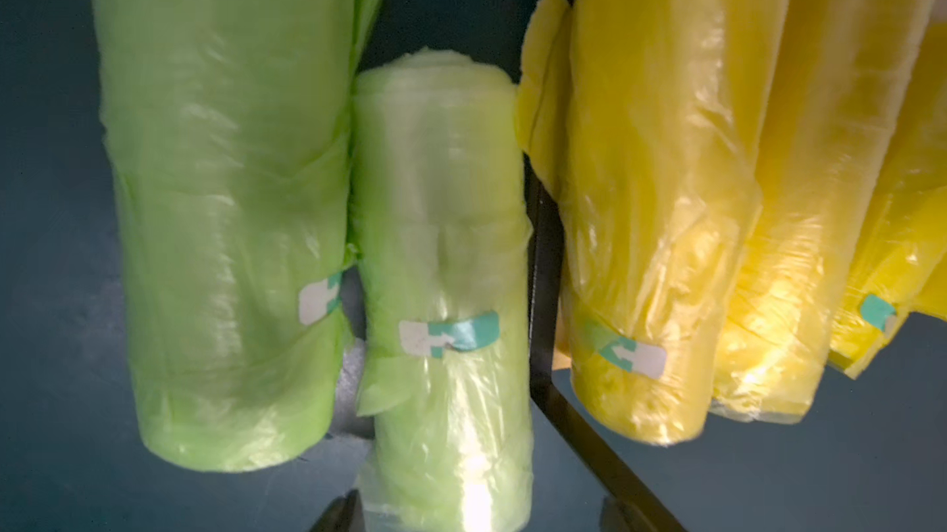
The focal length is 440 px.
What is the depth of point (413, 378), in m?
0.123
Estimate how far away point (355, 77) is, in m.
0.108
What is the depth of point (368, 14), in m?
0.105
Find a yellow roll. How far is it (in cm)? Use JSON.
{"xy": [861, 6], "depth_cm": 12.6}
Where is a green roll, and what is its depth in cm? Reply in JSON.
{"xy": [439, 219], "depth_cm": 11.1}
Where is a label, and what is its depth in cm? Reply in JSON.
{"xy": [466, 335], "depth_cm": 11.9}
